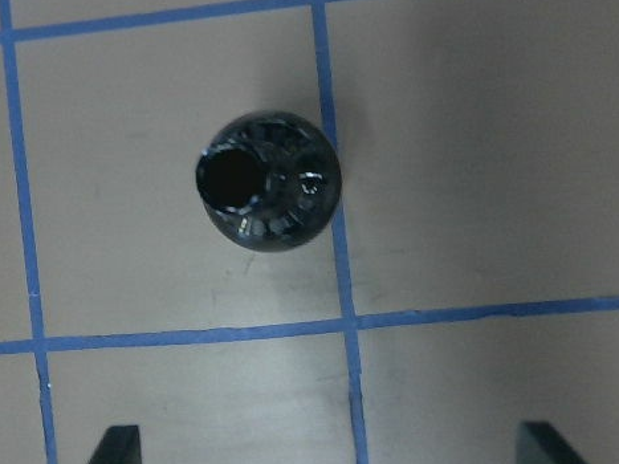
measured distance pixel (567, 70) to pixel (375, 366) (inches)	9.9
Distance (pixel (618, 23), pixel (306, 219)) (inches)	10.8
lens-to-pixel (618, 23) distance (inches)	17.0
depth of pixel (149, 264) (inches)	18.1
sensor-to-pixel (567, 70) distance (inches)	17.1
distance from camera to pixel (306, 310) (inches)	17.9
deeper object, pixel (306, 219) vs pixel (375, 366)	pixel (375, 366)
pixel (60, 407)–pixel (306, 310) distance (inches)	8.1
